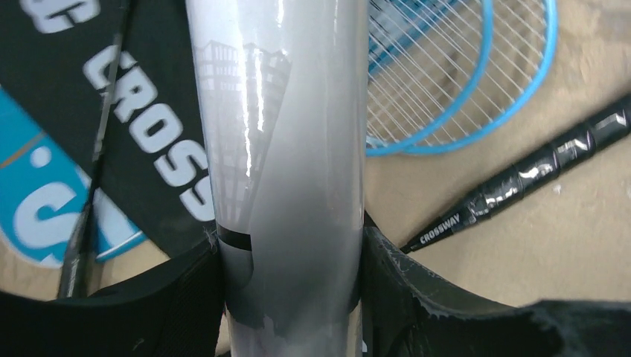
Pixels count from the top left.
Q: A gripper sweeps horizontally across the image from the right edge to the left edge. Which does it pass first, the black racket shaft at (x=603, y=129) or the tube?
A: The black racket shaft.
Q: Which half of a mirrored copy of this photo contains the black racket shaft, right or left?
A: Left.
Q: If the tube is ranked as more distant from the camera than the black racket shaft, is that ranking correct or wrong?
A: Wrong.
